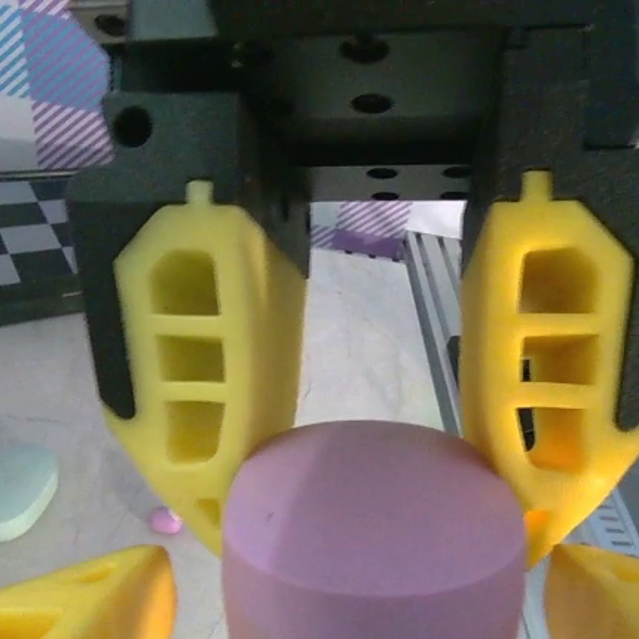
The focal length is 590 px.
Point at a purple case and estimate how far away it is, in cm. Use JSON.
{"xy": [370, 565], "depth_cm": 6.6}
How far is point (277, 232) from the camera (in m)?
0.10
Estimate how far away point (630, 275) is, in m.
0.08
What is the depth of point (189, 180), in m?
0.08
